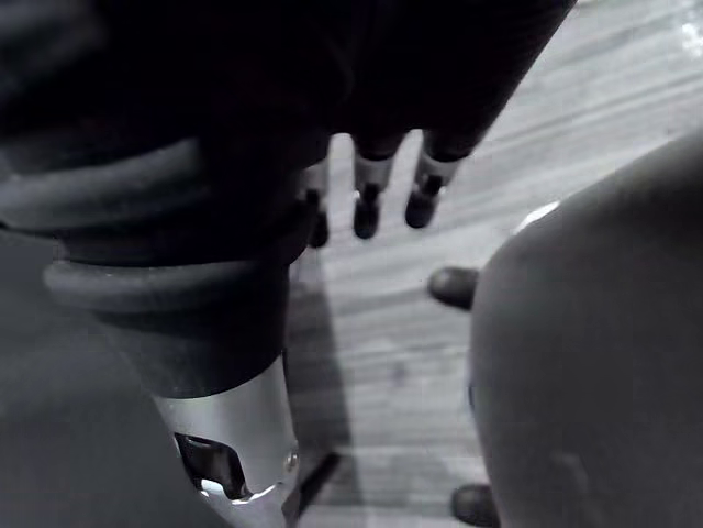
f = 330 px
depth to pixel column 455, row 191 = 56.1 cm
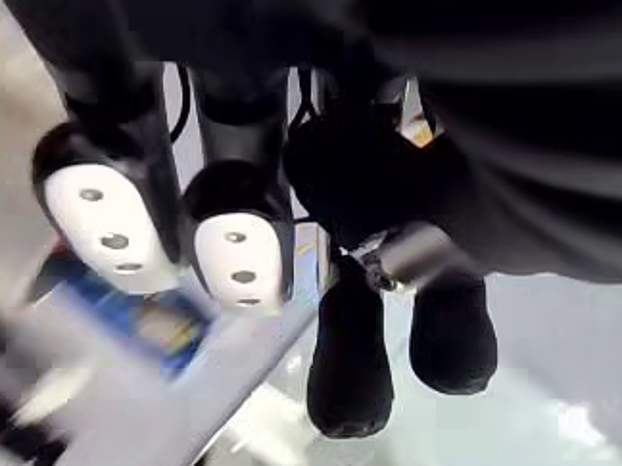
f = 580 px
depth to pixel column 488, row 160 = 6.4 cm
